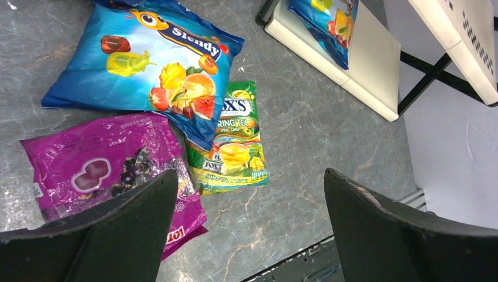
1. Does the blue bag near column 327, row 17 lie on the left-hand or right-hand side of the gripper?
right
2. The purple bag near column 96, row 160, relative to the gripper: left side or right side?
left
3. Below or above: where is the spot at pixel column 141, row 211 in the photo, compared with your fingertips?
below
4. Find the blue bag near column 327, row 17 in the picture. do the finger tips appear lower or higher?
lower
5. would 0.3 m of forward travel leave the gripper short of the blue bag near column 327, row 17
yes
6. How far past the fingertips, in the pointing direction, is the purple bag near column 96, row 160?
about 6.2 cm
